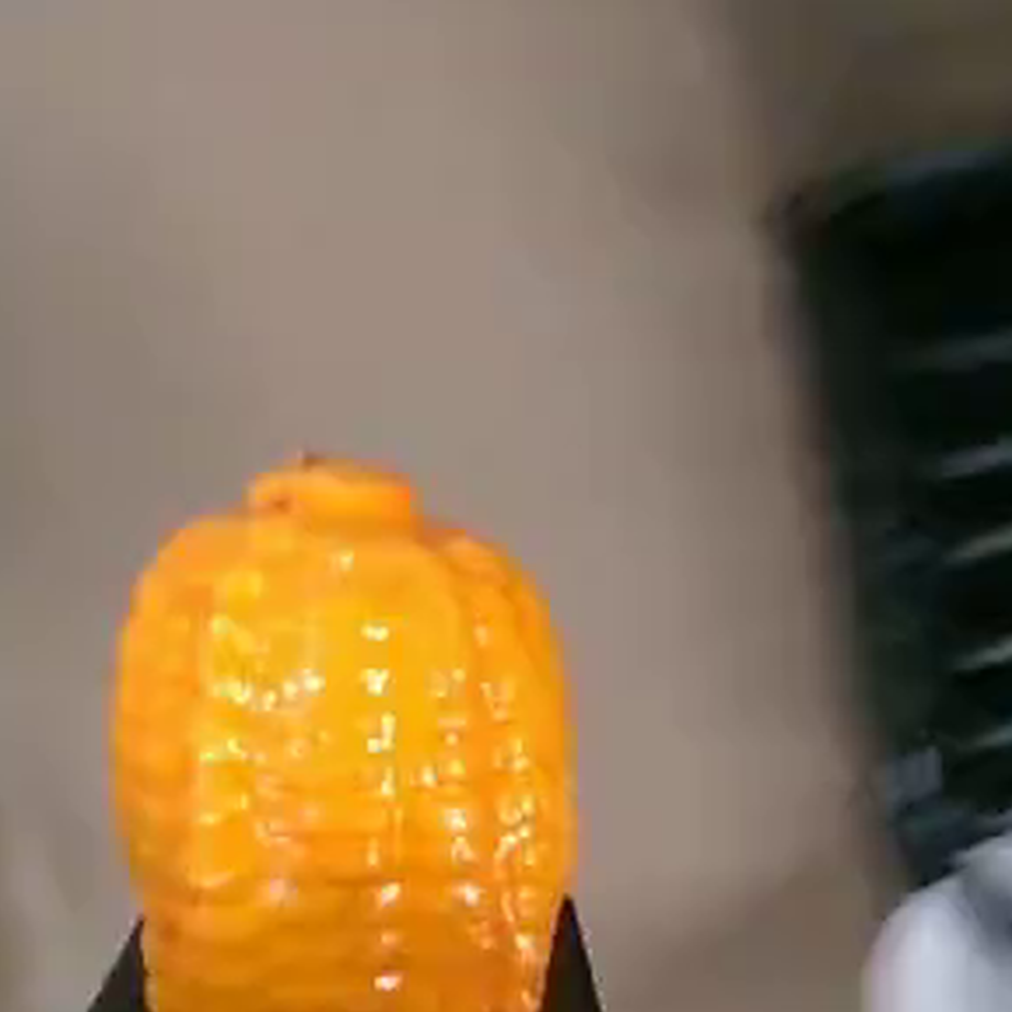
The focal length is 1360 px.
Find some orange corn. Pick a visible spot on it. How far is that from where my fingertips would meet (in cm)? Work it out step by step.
Where the fingertips would meet: at (368, 953), depth ≈ 15.6 cm
Orange corn: at (341, 726), depth ≈ 11.3 cm
Forward = object depth − fingertip depth = 11.3 − 15.6 = -4.3 cm
Right of the fingertips ≈ 0.0 cm
Down from the fingertips ≈ -3.4 cm
Straight-line distance = √(forward² + right² + down²) = √((-4.3)² + 0.0² + (-3.4)²) = 5.5 cm
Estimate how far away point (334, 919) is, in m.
0.112
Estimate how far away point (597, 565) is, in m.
0.437
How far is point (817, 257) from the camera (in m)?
0.411
